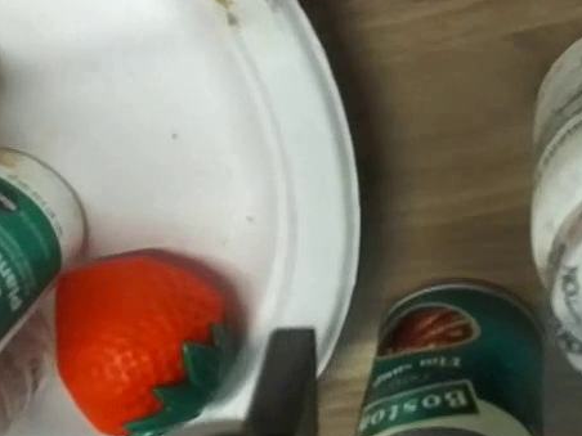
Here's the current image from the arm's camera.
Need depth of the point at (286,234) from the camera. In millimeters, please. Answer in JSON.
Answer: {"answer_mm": 235}
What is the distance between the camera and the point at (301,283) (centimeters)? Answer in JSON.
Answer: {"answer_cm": 23.6}
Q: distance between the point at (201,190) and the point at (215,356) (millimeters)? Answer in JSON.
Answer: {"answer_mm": 43}
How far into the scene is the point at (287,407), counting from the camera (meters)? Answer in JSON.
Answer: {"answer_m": 0.129}
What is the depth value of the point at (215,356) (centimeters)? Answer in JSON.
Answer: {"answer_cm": 24.3}
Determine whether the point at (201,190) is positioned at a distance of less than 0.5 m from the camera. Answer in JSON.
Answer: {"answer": true}
